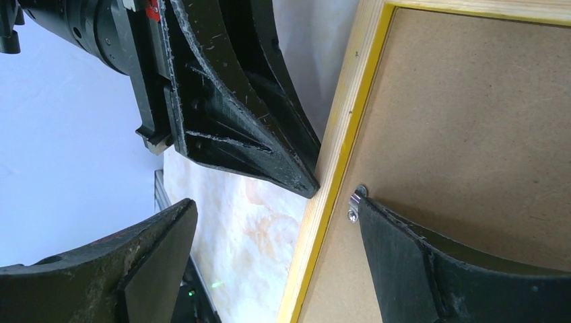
In the comparison between the surface at x=250, y=260 and the surface at x=442, y=26, the closer to the camera is the surface at x=442, y=26.
In the comparison between the surface at x=475, y=60 and the surface at x=77, y=210, the closer to the camera is the surface at x=475, y=60.
In the comparison between the surface at x=362, y=56 and the surface at x=102, y=264, the closer to the camera is the surface at x=102, y=264.
The camera sees the surface at x=297, y=33 at a depth of 19.3 centimeters.
